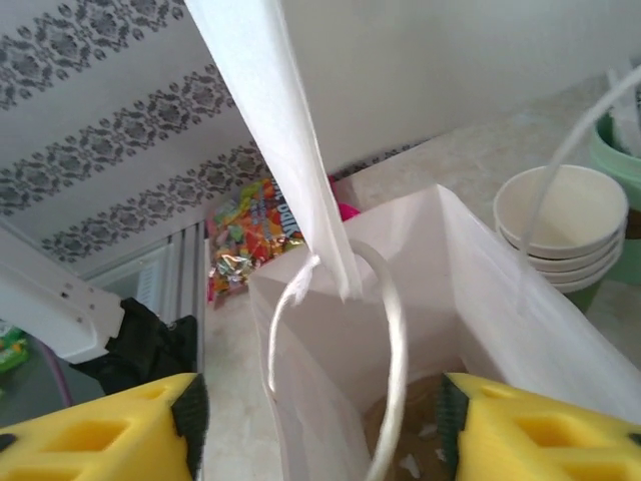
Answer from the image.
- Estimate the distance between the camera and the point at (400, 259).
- The point at (400, 259) lies at roughly 23 cm from the camera.
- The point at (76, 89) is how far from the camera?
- The camera sees the point at (76, 89) at a depth of 54 cm.
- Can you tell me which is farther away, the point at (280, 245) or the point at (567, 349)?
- As for the point at (280, 245) and the point at (567, 349), the farther away is the point at (280, 245).
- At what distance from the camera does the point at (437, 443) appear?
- The z-distance from the camera to the point at (437, 443) is 35 cm.
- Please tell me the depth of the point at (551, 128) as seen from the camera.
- From the look of it, the point at (551, 128) is 56 cm from the camera.
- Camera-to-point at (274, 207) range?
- The range from the camera to the point at (274, 207) is 59 cm.
